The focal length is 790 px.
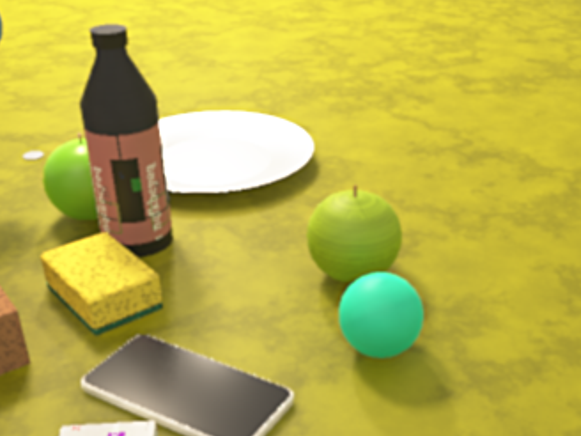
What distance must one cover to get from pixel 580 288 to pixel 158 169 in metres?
0.386

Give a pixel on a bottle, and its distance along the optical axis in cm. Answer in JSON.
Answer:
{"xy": [124, 147], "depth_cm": 68.4}

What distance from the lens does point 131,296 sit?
634 mm

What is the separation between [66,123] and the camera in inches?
41.07

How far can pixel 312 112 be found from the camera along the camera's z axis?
3.487ft

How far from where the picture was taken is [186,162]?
0.916 meters

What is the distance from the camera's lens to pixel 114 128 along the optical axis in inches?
26.58

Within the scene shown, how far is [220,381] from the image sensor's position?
0.561 meters

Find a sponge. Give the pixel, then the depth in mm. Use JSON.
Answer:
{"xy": [101, 282], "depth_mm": 634}

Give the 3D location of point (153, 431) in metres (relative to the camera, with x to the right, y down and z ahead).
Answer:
(-0.086, 0.134, 0.488)

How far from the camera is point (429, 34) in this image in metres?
1.394

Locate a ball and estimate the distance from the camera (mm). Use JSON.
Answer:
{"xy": [381, 314], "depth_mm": 556}

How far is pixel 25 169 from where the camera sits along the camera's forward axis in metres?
0.917

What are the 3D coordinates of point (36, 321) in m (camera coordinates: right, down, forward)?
(-0.207, 0.085, 0.648)
